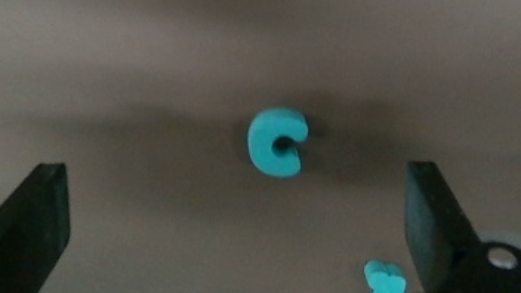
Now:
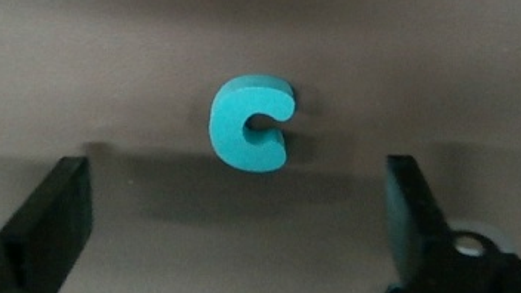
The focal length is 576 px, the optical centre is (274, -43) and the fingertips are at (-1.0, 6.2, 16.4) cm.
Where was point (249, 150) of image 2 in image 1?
[275, 160]
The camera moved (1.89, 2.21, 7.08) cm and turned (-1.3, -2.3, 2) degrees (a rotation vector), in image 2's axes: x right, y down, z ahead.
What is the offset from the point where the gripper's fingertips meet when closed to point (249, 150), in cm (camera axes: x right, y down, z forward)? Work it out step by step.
Same point in image 1: (275, 160)
Lens distortion: small
Corrected for the turn = (275, 160) rotated by (1.3, 2.3, -2) degrees = (305, 145)
Shift in x = 305 − 249 = 56 px
Pixels from centre = 305 − 274 = 31 px
Depth = (focal length × move right − pixels from centre × move ahead) ÷ shift = (576 × 1.89 − 31 × 7.08) ÷ 56 = (1088.64 − 219.48) ÷ 56 = 869.16 ÷ 56 = 15.5 cm
Right of the camera = (x − centre x) × depth ÷ focal length = (249 − 274) × 15.5 ÷ 576 = -0.7 cm
Down from the camera = (y − centre y) × depth ÷ focal length = (150 − (-43)) × 15.5 ÷ 576 = 5.2 cm
From the fingertips = (right, down, depth) − fingertips = (-0.7, 5.2, 15.5) − (-1.0, 6.2, 16.4) = (0.3, -1.0, -0.9) cm
Is that point where the fingertips would close? maybe
